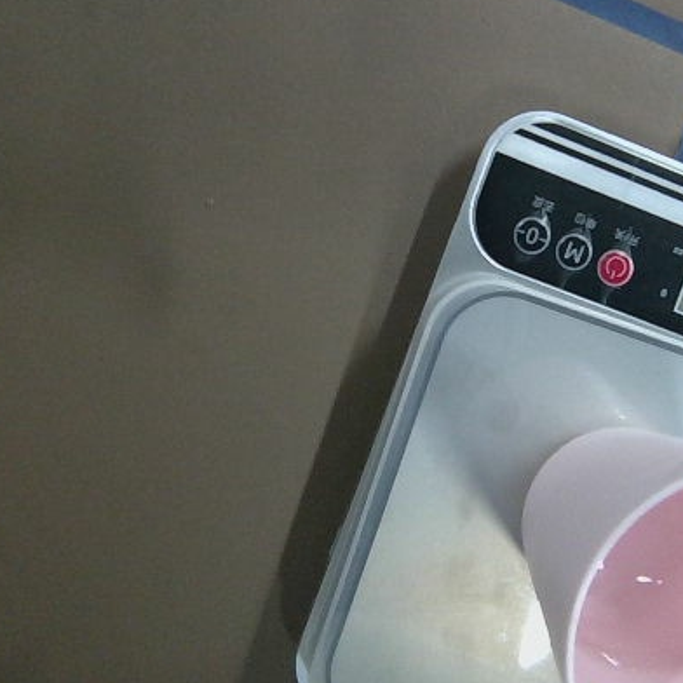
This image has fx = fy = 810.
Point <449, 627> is 3.5 cm above the table.
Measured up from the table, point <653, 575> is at 4.3 cm.
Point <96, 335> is 0.0 cm above the table.
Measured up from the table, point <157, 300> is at 0.0 cm.
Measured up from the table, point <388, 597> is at 3.5 cm.
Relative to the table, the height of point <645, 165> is 1.8 cm.
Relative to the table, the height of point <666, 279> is 1.9 cm.
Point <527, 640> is 3.4 cm above the table.
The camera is 27.1 cm above the table.
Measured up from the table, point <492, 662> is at 3.5 cm.
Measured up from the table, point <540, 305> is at 3.3 cm.
